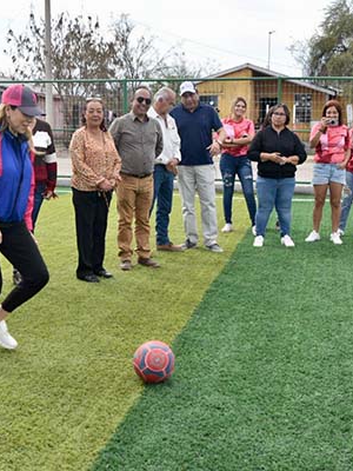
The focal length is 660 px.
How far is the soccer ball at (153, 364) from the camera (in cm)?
410.2
